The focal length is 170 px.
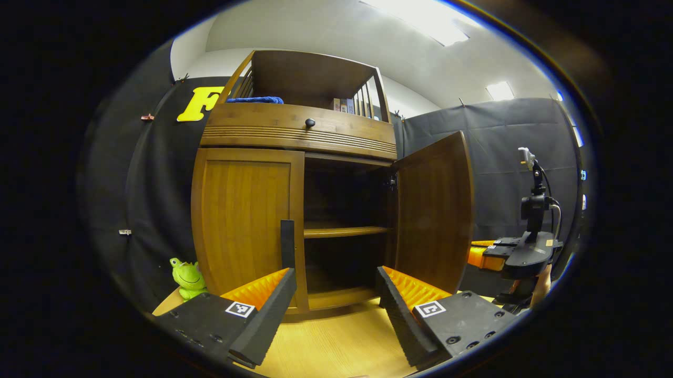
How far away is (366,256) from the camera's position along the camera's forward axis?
2.026ft

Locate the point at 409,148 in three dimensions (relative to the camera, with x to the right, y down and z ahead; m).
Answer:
(0.648, -0.414, 1.321)

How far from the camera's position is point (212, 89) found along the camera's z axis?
67.3 centimetres

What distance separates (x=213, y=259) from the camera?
0.971 feet

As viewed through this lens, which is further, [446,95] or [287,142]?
[446,95]

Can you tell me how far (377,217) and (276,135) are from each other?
0.43m

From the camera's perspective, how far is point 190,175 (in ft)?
2.03

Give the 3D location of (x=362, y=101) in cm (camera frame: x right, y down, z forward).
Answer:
(15.1, -56.0, 80.2)

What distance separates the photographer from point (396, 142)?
1.32 m

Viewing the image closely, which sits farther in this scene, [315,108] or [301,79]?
[301,79]

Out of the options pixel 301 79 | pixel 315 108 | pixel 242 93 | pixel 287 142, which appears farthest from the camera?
pixel 301 79

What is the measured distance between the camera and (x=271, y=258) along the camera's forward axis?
35.2 centimetres

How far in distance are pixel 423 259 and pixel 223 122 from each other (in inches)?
25.53

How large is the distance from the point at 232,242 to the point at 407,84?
300.4 centimetres

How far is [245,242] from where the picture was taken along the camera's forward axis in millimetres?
335

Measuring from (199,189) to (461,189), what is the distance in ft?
1.88

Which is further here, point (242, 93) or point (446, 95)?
point (446, 95)

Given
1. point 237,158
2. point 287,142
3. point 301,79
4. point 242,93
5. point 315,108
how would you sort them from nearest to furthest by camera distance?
point 237,158 < point 287,142 < point 315,108 < point 242,93 < point 301,79

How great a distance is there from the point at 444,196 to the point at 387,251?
10.86 inches

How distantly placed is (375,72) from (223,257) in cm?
101.3

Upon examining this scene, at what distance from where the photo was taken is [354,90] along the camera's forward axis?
797 mm

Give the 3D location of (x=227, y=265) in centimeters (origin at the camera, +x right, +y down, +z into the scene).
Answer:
(-26.0, 20.6, 31.0)

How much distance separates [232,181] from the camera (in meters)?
0.34
